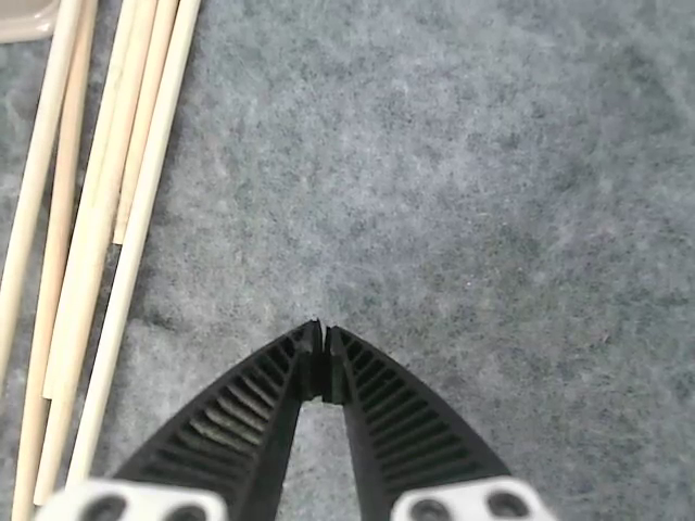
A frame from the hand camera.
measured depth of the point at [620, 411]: 5.4 inches
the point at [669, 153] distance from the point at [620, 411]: 2.9 inches
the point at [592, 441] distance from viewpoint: 5.4 inches
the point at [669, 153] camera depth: 5.5 inches
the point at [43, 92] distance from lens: 5.9 inches
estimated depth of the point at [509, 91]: 5.7 inches
